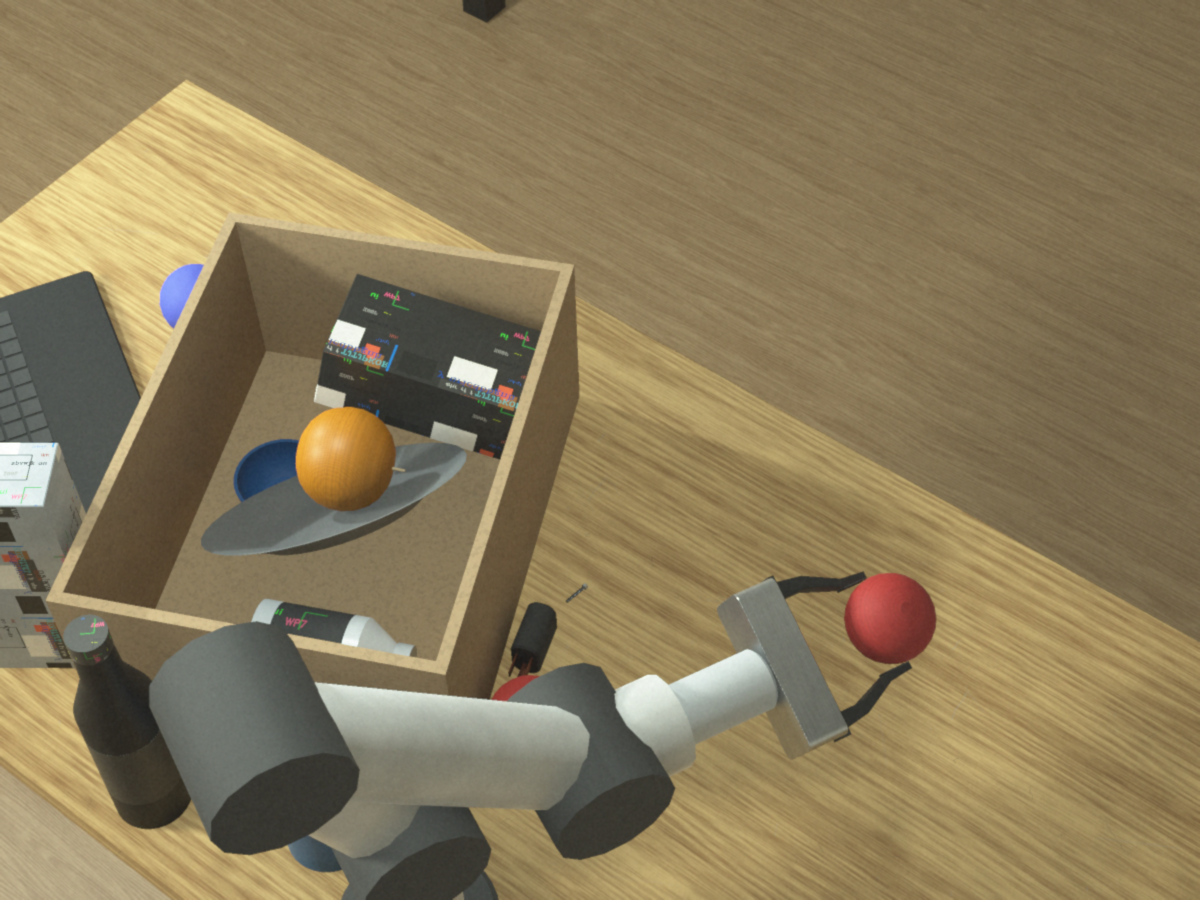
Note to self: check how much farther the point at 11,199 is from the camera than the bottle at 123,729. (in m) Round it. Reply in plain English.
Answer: That's about 1.8 m.
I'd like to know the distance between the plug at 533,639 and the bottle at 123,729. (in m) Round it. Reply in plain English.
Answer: Just about 0.3 m.
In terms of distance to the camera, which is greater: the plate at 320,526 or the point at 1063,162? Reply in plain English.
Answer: That's the point at 1063,162.
